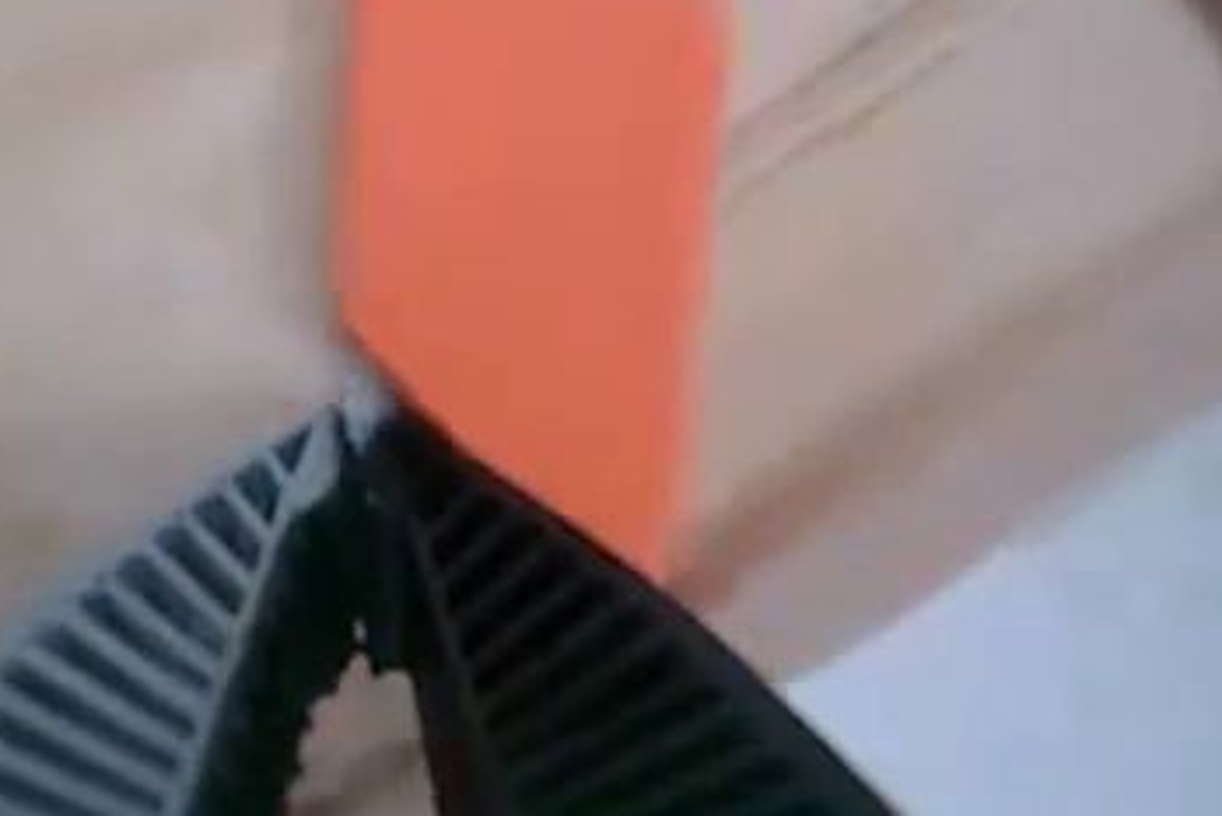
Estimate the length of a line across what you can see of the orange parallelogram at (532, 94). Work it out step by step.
Actual size ~ 2.7 cm
Endpoints: (342, 79), (719, 109)
Apparent size = sqrt((719 - 342)**2 + (109 - 79)**2) = 378 px
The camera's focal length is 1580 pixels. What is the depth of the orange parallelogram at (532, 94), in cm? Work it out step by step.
Depth = focal length * actual size / apparent size = 1580 * 2.7 / 378 = 11.3 cm
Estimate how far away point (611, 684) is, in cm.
9.5
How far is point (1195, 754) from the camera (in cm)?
12.3
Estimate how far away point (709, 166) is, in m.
0.112
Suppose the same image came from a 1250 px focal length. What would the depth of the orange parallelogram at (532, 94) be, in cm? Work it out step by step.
Depth = focal length * actual size / apparent size = 1250 * 2.7 / 378 = 8.9 cm
